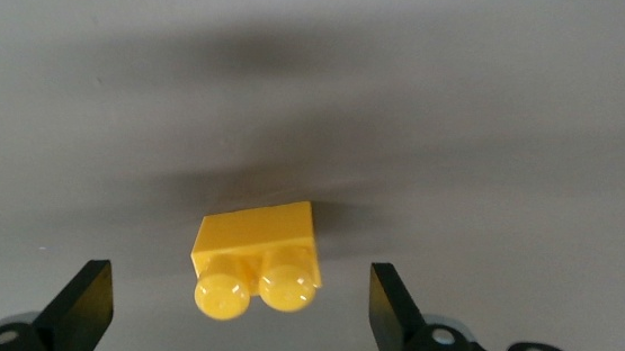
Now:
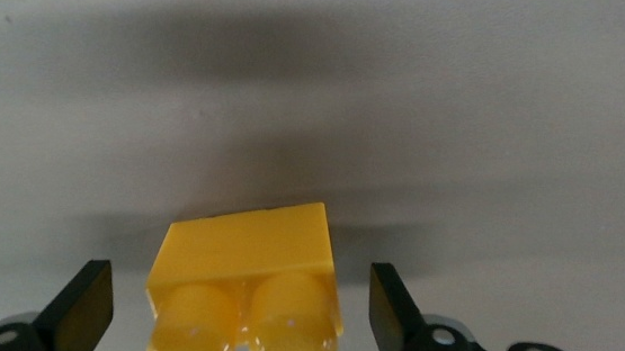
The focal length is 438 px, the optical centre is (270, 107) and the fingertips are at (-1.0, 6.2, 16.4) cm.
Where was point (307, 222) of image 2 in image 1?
[298, 213]
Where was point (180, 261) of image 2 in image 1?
[213, 239]
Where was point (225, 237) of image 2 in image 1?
[242, 226]
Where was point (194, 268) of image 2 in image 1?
[222, 244]
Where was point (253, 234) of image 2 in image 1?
[262, 224]
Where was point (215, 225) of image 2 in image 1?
[235, 216]
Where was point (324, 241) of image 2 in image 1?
[309, 225]
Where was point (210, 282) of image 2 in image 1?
[233, 252]
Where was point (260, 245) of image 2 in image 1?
[266, 230]
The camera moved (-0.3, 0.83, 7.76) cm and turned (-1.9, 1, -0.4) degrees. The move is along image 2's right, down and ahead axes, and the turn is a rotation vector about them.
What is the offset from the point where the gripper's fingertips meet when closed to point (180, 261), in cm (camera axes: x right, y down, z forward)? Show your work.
Same point in image 1: (213, 239)
Lens distortion: small
With the camera's turn undone = (213, 239) rotated by (1.9, -1, 0.4) degrees = (205, 223)
Shift in y = 223 − 261 = -38 px
Pixels from centre = 223 − 107 = 116 px
Depth = (focal length × move down − pixels from centre × move ahead) ÷ shift = (438 × 0.83 − 116 × 7.76) ÷ (-38) = (363.54 − 900.16) ÷ (-38) = -536.62 ÷ (-38) = 14.1 cm
Right of the camera = (x − centre x) × depth ÷ focal length = (180 − 270) × 14.1 ÷ 438 = -2.9 cm
Down from the camera = (y − centre y) × depth ÷ focal length = (261 − 107) × 14.1 ÷ 438 = 5.0 cm
From the fingertips = (right, down, depth) − fingertips = (-2.9, 5.0, 14.1) − (-1.0, 6.2, 16.4) = (-1.9, -1.2, -2.3) cm
Is that point where the fingertips would close? maybe
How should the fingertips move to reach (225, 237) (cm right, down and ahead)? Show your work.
Same point in image 1: (242, 226)
Lens distortion: small
With the camera's turn undone = (242, 226) rotated by (1.9, -1, 0.4) degrees = (234, 210)
Shift in y = 210 − 237 = -27 px
Pixels from centre = 210 − 107 = 103 px
Depth = (focal length × move down − pixels from centre × move ahead) ÷ shift = (438 × 0.83 − 103 × 7.76) ÷ (-27) = (363.54 − 799.28) ÷ (-27) = -435.74 ÷ (-27) = 16.1 cm
Right of the camera = (x − centre x) × depth ÷ focal length = (225 − 270) × 16.1 ÷ 438 = -1.7 cm
Down from the camera = (y − centre y) × depth ÷ focal length = (237 − 107) × 16.1 ÷ 438 = 4.8 cm
From the fingertips = (right, down, depth) − fingertips = (-1.7, 4.8, 16.1) − (-1.0, 6.2, 16.4) = (-0.7, -1.4, -0.3) cm
Is that point where the fingertips would close? maybe
